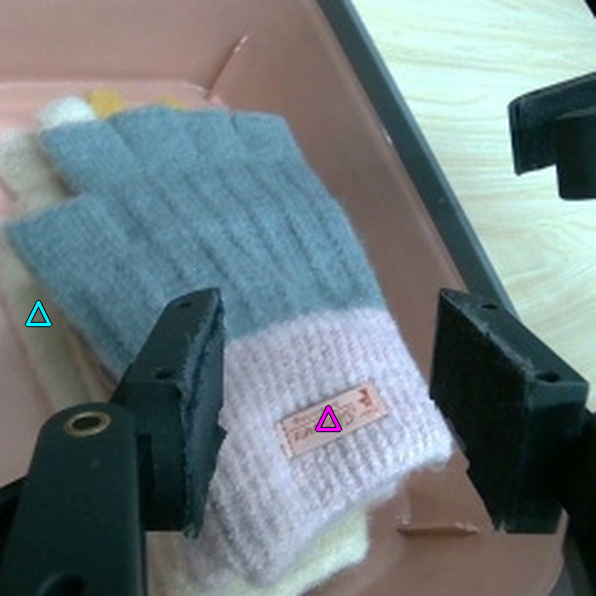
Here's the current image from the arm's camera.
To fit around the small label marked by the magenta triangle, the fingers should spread 1.0 centimeters.
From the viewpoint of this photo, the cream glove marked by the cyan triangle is 18.3 centimeters away.
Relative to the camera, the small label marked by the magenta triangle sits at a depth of 14.4 centimeters.
